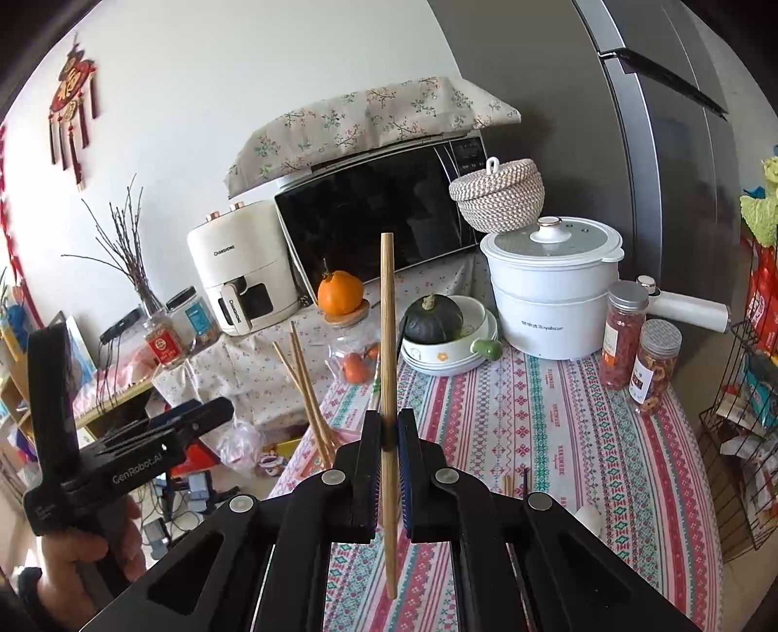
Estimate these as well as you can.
- which is tinier in reality, the white pot at (555,268) or the squash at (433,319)?
[a] the white pot [b] the squash
- [b]
- Moving the squash toward the white pot at (555,268): is that a move to the left or to the right in this view?
[a] left [b] right
- [b]
